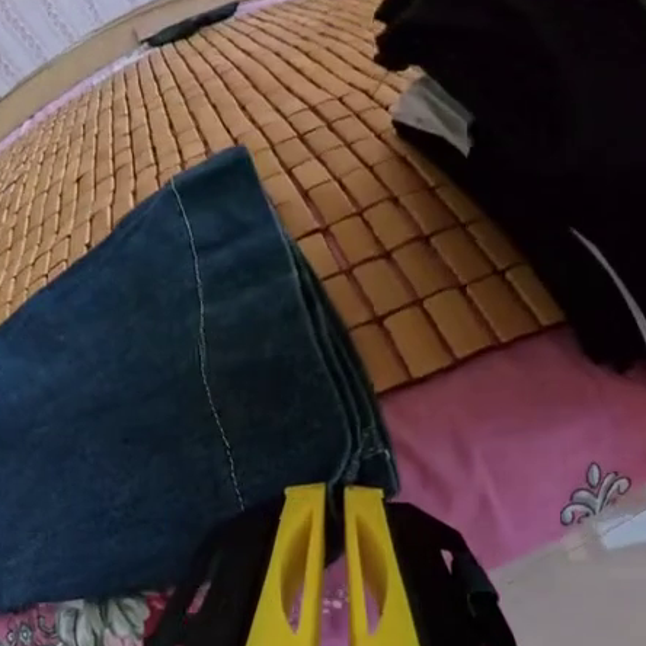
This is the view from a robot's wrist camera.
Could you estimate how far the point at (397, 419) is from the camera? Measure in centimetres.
22.6 centimetres
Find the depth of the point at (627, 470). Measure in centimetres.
19.9 centimetres
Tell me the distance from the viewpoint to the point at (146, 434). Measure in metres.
0.225 metres
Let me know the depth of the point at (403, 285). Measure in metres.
0.272 metres
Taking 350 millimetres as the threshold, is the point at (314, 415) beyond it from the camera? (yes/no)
no
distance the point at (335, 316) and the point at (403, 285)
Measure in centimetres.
6.2 centimetres
